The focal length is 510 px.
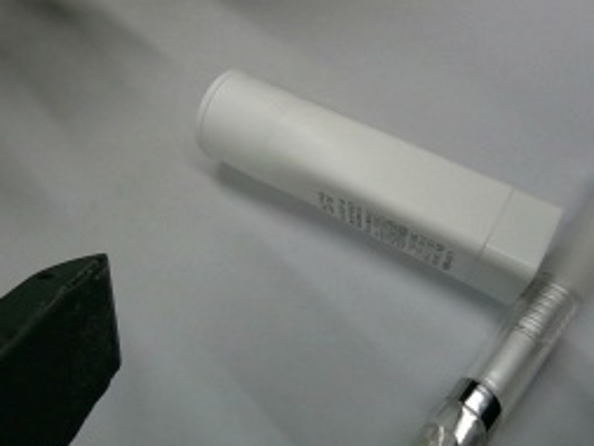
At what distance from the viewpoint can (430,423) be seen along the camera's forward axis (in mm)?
100

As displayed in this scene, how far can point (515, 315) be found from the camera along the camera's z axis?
108 mm

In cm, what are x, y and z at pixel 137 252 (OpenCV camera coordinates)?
(-4.2, 0.8, 13.6)

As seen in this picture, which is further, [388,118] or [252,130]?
[388,118]

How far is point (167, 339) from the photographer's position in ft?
0.406

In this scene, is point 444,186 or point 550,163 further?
point 550,163

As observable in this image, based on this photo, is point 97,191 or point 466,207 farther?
point 97,191

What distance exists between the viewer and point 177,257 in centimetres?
13.4

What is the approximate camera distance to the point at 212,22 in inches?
6.87

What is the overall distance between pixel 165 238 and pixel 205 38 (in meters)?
0.074

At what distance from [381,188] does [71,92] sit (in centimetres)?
11.2

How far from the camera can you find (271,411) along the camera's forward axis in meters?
0.112

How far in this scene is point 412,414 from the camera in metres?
0.108

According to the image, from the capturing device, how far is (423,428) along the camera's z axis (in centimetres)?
10.6

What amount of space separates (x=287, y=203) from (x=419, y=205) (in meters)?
0.040

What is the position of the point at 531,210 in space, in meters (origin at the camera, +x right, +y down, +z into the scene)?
(0.049, -0.003, 0.105)

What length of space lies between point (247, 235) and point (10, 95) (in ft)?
0.328

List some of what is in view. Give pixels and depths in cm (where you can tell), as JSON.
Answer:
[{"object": "white table", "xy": [172, 350], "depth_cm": 12.2}, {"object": "clear pen", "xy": [524, 329]}, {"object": "white tube", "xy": [372, 193], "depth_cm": 11.3}]
